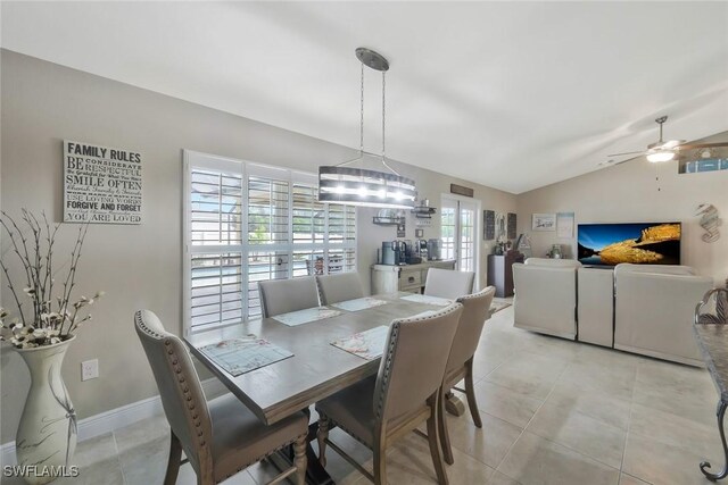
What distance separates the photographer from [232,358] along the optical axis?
4.78 ft

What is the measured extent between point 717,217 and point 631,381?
16.7 ft

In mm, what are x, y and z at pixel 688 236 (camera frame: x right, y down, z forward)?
(6060, -106, 5730)

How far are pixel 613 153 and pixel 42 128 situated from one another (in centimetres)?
742

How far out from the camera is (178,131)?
2.30m

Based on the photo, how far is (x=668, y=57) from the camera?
258cm

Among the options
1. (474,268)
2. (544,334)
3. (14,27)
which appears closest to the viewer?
(14,27)

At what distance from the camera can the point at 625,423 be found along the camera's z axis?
7.03ft

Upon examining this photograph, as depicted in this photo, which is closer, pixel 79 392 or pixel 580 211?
pixel 79 392

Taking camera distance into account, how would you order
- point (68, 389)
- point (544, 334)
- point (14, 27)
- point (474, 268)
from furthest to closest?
1. point (474, 268)
2. point (544, 334)
3. point (68, 389)
4. point (14, 27)

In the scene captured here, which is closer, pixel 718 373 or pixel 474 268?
pixel 718 373

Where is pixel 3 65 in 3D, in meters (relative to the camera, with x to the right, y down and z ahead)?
(-1.99, -0.98, 1.70)

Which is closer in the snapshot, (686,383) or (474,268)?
(686,383)

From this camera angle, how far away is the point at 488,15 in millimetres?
1817

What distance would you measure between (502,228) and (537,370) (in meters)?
4.60

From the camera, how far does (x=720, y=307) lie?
7.55 feet

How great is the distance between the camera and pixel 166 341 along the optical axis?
3.48ft

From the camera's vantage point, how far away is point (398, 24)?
5.91 feet

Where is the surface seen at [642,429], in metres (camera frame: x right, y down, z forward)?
(1.87, 1.26, 2.07)

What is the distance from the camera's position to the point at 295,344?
1.64 meters

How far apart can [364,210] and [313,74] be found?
1.80 meters

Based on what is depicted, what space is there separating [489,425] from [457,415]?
22 centimetres

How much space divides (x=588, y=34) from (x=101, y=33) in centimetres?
304
